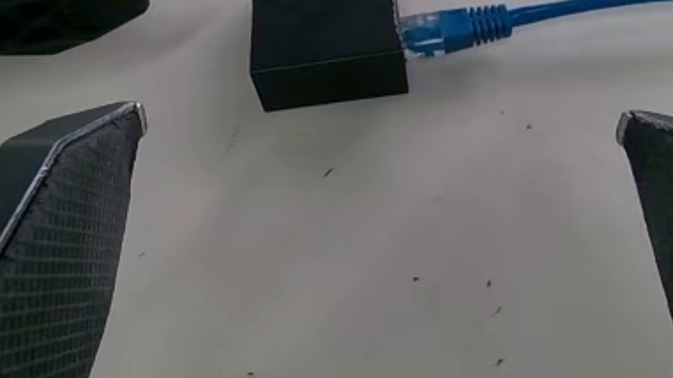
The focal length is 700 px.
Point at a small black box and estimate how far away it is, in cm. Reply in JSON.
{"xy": [325, 45], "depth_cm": 20.3}
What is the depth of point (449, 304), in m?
0.164
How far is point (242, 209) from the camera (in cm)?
19.7
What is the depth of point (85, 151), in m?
0.082
